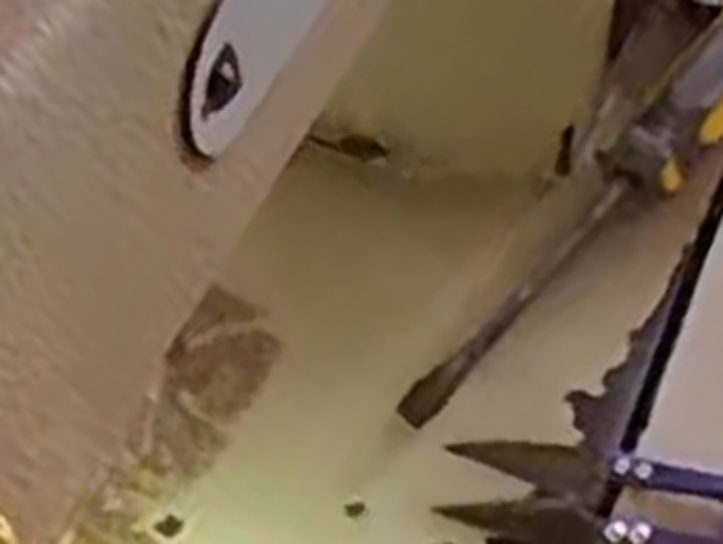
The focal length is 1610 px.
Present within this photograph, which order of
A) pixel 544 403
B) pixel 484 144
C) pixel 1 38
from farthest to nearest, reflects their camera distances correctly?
pixel 484 144
pixel 544 403
pixel 1 38

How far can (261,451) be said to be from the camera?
0.35 meters

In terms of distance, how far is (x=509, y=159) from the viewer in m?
0.40

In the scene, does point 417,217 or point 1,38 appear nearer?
point 1,38

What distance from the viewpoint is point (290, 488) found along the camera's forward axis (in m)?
0.35

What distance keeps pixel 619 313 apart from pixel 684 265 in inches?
0.87

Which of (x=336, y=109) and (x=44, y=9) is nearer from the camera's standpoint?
(x=44, y=9)

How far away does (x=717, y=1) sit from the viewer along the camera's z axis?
0.44m

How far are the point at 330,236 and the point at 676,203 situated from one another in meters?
0.08

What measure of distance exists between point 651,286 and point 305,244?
83 mm

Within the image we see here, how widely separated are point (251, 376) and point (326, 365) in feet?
0.06

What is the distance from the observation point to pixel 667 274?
38.8 centimetres

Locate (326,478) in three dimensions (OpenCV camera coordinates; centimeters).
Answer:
(-0.8, 4.5, 35.2)

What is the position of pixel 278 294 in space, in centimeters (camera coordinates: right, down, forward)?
(-1.9, 0.5, 37.9)

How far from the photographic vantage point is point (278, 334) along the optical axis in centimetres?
37.4

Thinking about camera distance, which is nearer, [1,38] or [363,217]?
[1,38]

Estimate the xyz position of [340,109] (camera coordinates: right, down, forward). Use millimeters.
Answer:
(-5, -40, 405)

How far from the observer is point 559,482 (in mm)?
346

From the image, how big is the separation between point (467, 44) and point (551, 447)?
9.9 centimetres

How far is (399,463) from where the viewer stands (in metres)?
0.35

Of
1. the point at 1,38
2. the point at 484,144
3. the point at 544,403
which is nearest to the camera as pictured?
the point at 1,38

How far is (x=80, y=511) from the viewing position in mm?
343
